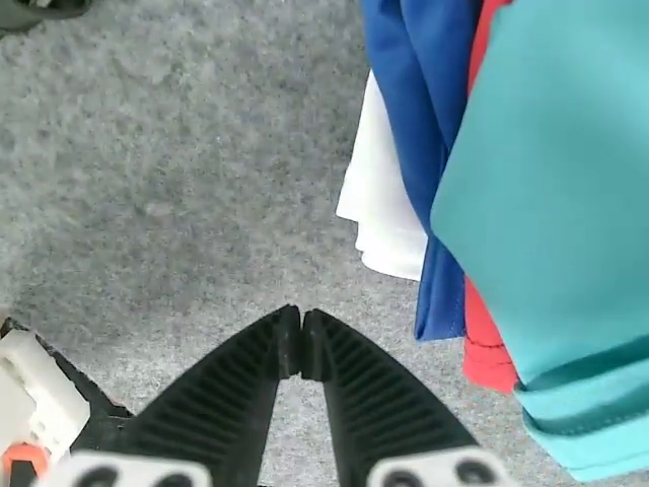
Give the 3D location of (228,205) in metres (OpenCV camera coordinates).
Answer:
(-0.044, -0.016, 0.189)

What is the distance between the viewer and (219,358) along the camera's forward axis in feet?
0.345

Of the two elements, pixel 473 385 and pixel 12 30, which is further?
pixel 473 385

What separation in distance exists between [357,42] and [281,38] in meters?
0.027

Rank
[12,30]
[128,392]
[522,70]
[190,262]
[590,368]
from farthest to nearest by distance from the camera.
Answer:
1. [128,392]
2. [190,262]
3. [12,30]
4. [590,368]
5. [522,70]

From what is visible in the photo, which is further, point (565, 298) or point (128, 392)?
point (128, 392)

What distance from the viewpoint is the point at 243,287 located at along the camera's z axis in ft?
0.675

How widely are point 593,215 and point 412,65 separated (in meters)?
0.065

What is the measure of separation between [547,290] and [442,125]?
0.191 feet

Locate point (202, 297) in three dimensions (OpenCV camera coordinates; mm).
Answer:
(-60, 24, 207)

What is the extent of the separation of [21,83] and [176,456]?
156 millimetres

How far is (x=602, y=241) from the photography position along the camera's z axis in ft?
0.346

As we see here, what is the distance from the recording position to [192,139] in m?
0.177

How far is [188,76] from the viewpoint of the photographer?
16.8cm

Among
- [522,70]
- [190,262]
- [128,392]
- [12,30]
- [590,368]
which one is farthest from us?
[128,392]

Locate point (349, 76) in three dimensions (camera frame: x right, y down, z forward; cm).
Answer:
(0.6, -6.2, 16.9)

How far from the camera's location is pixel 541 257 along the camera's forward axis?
111 mm

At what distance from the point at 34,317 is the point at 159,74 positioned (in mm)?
125

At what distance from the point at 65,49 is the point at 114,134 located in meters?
0.032

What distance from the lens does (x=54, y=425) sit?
0.710 feet

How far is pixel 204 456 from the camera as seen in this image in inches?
3.19

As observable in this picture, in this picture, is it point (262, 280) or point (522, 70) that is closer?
point (522, 70)

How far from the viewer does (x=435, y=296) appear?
15.5 cm
